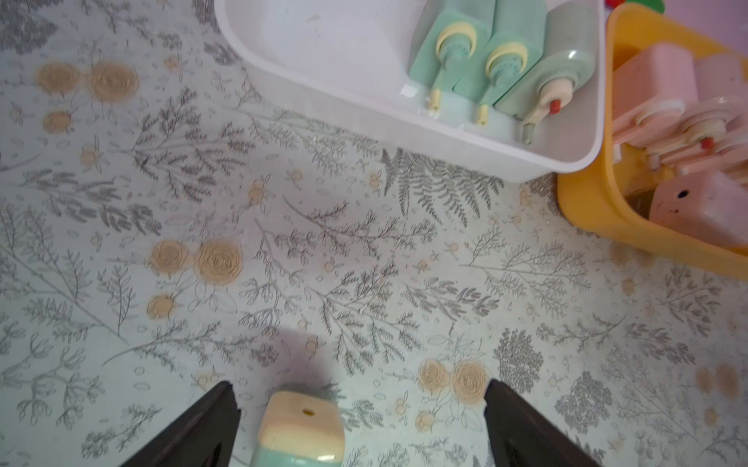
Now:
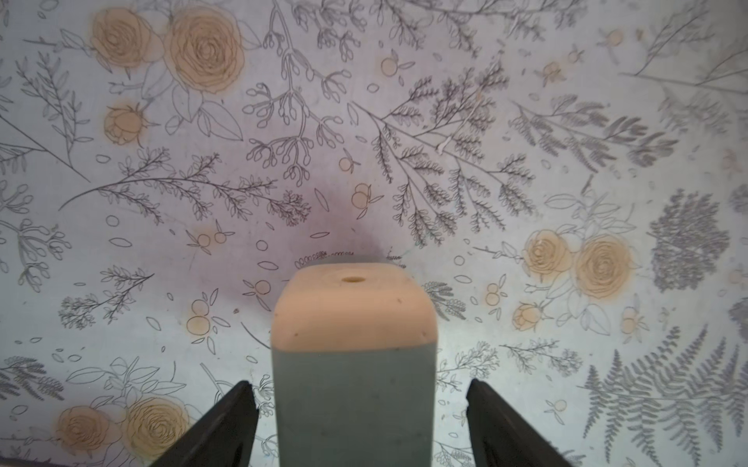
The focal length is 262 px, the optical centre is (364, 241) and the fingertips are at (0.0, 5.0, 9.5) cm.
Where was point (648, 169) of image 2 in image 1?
[485, 317]
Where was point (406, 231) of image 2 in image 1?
[341, 365]
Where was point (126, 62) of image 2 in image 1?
[169, 270]
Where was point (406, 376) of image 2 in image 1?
out of view
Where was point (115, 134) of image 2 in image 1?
[153, 313]
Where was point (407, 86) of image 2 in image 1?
[340, 276]
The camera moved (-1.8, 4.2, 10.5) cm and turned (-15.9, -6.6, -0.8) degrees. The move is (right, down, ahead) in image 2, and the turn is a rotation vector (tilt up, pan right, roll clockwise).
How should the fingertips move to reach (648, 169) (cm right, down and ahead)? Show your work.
Same point in image 1: (485, 317)
Lens distortion: small
With the camera's turn undone = (485, 317) rotated by (15.9, 6.6, 0.8) degrees = (517, 246)
Disparity in x = 517 - 648 = -131 px
Pixels from centre = 517 - 364 = 153 px
Depth = (focal length * move right - pixels from centre * move ahead) / disparity = (262 * (-1.8) - 153 * 10.5) / (-131) = (-471.6 - 1606.5) / (-131) = -2078.1 / (-131) = 15.9 cm
Right of the camera: about 17.3 cm
Down from the camera: about -4.1 cm
Offset = (right, down, depth) - fingertips = (17.3, -4.1, 15.9) - (0.0, 5.0, 9.5) = (17.3, -9.1, 6.4) cm
Between the fingers? no
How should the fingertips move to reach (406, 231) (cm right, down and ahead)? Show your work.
Same point in image 1: (341, 365)
Lens distortion: small, but non-square pixels can throw off triangulation
Depth: about 15.3 cm
Right of the camera = (x - centre x) * depth / focal length = (406 - 364) * 15.3 / 262 = 2.5 cm
Down from the camera = (y - centre y) * depth / focal length = (231 - 241) * 15.3 / 262 = -0.6 cm
Offset = (right, down, depth) - fingertips = (2.5, -0.6, 15.3) - (0.0, 5.0, 9.5) = (2.5, -5.6, 5.8) cm
Between the fingers? no
